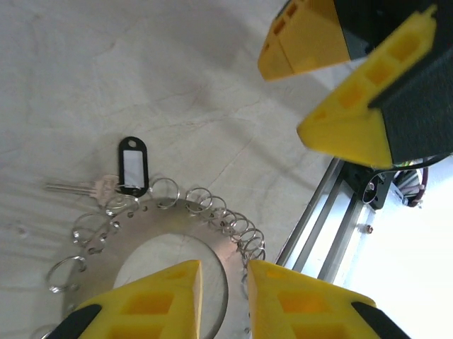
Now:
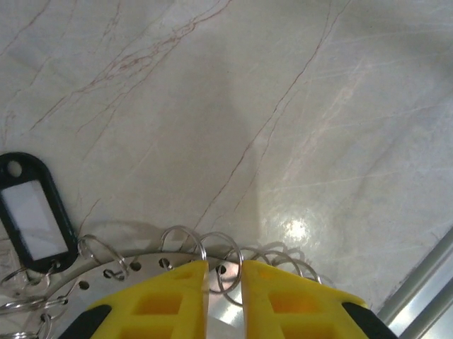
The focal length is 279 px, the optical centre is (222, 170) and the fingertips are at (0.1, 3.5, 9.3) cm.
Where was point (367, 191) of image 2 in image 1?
[267, 196]
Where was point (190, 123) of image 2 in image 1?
[206, 150]
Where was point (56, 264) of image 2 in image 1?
[135, 193]
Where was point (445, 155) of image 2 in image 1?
[292, 190]
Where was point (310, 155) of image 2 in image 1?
[247, 176]
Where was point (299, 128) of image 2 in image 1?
[244, 165]
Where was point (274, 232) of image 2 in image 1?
[234, 205]
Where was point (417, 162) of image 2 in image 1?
[283, 189]
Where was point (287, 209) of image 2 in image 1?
[239, 196]
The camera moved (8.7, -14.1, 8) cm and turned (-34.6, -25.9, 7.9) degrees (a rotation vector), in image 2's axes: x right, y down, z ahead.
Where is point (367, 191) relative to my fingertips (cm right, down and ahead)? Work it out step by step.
In image 1: (267, 196)
Lens distortion: small
Corrected for the turn = (267, 196) rotated by (34.6, 25.9, -7.9) degrees = (435, -28)
Shift in y = -28 − 191 = -219 px
Pixels from centre = -28 − 170 = -198 px
Depth = (focal length × move down − pixels from centre × move ahead) / shift = (279 × (-14.1) − (-198) × 8) / (-219) = (-3933.9 − (-1584)) / (-219) = -2349.9 / (-219) = 10.7 cm
Right of the camera = (x − centre x) × depth / focal length = (367 − 222) × 10.7 / 279 = 5.6 cm
Down from the camera = (y − centre y) × depth / focal length = (191 − 170) × 10.7 / 279 = 0.8 cm
From the fingertips = (right, down, depth) − fingertips = (5.6, 0.8, 10.7) − (0.1, 3.5, 9.3) = (5.5, -2.7, 1.4) cm
Between the fingers? no
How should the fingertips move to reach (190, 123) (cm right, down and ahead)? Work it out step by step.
In image 1: (206, 150)
Lens distortion: small
Corrected for the turn = (206, 150) rotated by (34.6, 25.9, -7.9) degrees = (339, -77)
Shift in y = -77 − 123 = -200 px
Pixels from centre = -77 − 170 = -247 px
Depth = (focal length × move down − pixels from centre × move ahead) / shift = (279 × (-14.1) − (-247) × 8) / (-200) = (-3933.9 − (-1976)) / (-200) = -1957.9 / (-200) = 9.8 cm
Right of the camera = (x − centre x) × depth / focal length = (190 − 222) × 9.8 / 279 = -1.1 cm
Down from the camera = (y − centre y) × depth / focal length = (123 − 170) × 9.8 / 279 = -1.7 cm
From the fingertips = (right, down, depth) − fingertips = (-1.1, -1.7, 9.8) − (0.1, 3.5, 9.3) = (-1.2, -5.2, 0.5) cm
Between the fingers? no
